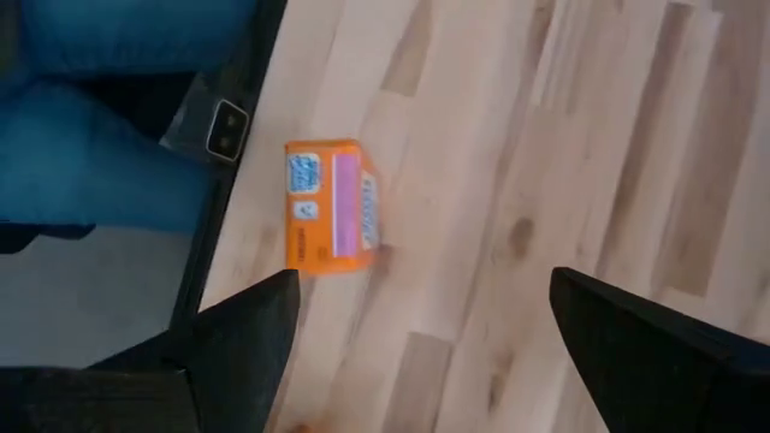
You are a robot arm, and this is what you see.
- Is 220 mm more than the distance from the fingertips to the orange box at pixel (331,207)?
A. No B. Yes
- B. Yes
